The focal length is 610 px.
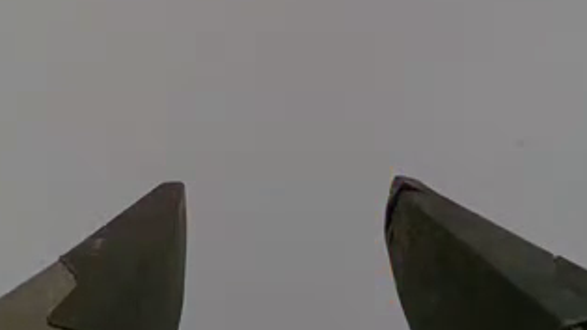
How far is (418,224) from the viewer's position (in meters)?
0.09

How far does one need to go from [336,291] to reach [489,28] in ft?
0.41

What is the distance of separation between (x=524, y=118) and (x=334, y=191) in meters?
0.09

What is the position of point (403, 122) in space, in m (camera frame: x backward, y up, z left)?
(-0.240, 0.017, -0.042)

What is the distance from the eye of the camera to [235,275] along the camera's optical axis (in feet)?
0.70

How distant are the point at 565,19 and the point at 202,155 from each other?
0.544 ft

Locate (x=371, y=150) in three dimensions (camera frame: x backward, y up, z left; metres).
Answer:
(-0.235, 0.006, -0.029)

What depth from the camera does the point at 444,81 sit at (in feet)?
0.81

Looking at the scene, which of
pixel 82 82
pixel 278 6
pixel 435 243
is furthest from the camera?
pixel 278 6

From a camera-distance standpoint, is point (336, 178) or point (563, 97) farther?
point (563, 97)

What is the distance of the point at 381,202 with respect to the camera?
231 millimetres

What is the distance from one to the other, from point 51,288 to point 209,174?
0.16 meters

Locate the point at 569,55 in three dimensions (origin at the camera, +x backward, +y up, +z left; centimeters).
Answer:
(-26.1, 4.7, -11.4)

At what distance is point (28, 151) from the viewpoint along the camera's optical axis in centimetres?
21.0

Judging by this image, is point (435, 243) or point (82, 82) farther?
point (82, 82)

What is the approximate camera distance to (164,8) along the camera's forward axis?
0.757 feet

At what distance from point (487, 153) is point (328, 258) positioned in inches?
2.99

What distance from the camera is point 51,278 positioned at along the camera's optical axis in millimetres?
67

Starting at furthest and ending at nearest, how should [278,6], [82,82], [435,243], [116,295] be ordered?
[278,6] > [82,82] > [435,243] > [116,295]

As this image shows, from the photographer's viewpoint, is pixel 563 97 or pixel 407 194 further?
pixel 563 97

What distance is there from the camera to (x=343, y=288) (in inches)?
8.71

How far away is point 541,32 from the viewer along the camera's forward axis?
26.1cm

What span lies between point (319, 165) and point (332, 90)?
3.0cm
